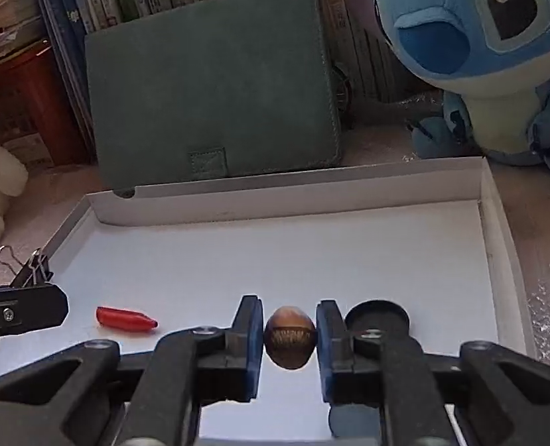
> From this vantage point, how far off is the spot at (412, 111) in mm?
Around 392 mm.
> How far away from the viewer does the spot at (156, 208) sit in mm?
Around 367 mm.
> How far is the spot at (170, 325) from where the picture was taken in mm?
Around 289 mm.
> Which one's further back, the spot at (405, 401) or the spot at (342, 37)?
The spot at (342, 37).
> what is the distance from camera to the spot at (196, 93) minus the distance to the spot at (495, 255)
Use mm.
Around 131 mm.
> If I drew a straight line from the spot at (170, 325) to the spot at (495, 255), how long would it be in mm?
Around 192 mm.
> For the log: distance between the spot at (342, 37) and the spot at (412, 111) in mm?
Around 90 mm.
